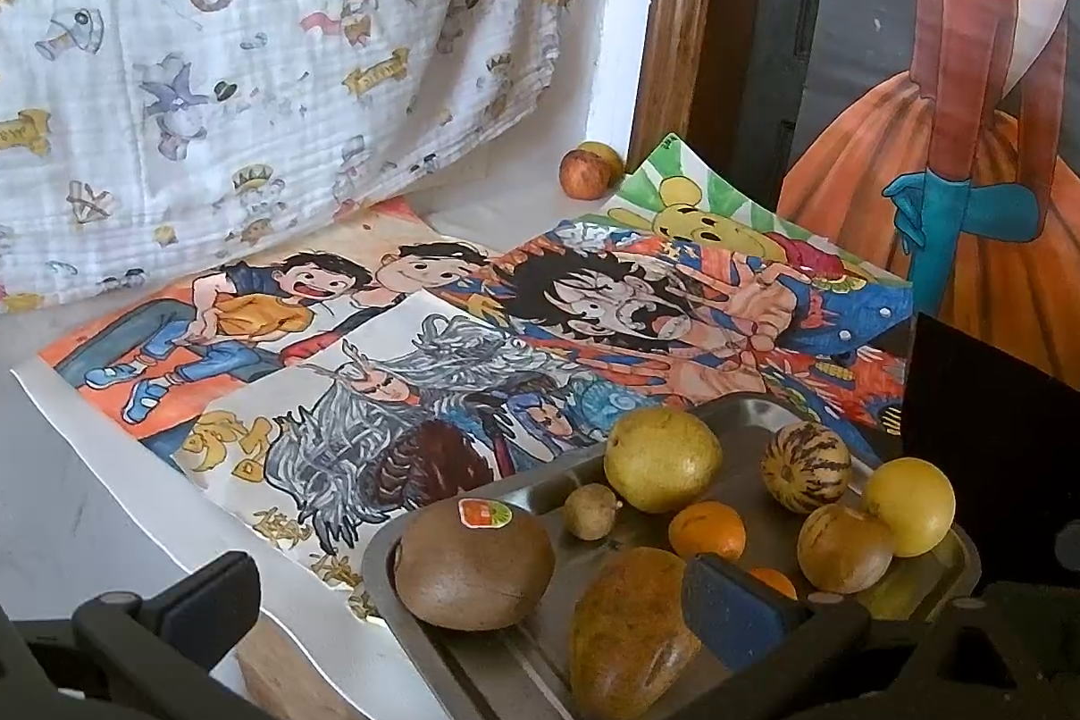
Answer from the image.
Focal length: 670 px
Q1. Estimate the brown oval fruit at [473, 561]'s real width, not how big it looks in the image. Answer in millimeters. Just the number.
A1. 63

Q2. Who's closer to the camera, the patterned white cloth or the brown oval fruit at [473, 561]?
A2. brown oval fruit

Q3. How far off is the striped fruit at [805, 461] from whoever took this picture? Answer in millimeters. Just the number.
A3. 320

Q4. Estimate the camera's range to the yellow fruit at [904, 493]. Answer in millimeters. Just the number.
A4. 293

